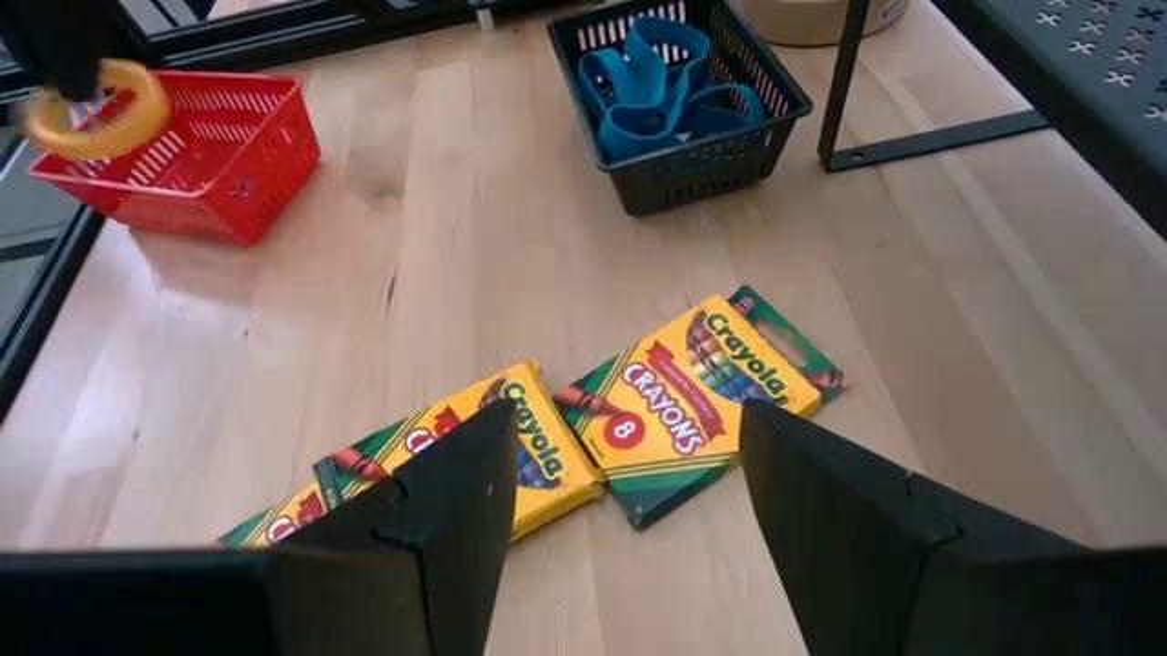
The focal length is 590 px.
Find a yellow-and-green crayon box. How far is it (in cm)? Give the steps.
Pixel: (653, 407)
Opposite edges: (598, 462), (772, 348)
Apparent size = √((772 - 598)² + (462 - 348)²) = 208 px
Physical size ≈ 9.5 cm
Depth = focal length · physical size / apparent size = 590 · 9.5 / 208 = 26.9 cm
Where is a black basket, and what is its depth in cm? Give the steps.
Pixel: (706, 166)
Opposite edges: (586, 126), (773, 58)
Apparent size = √((773 - 586)² + (126 - 58)²) = 199 px
Physical size ≈ 11.2 cm
Depth = focal length · physical size / apparent size = 590 · 11.2 / 199 = 33.2 cm
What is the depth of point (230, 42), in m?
0.518
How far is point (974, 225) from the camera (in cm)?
30.3
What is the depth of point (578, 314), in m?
0.311
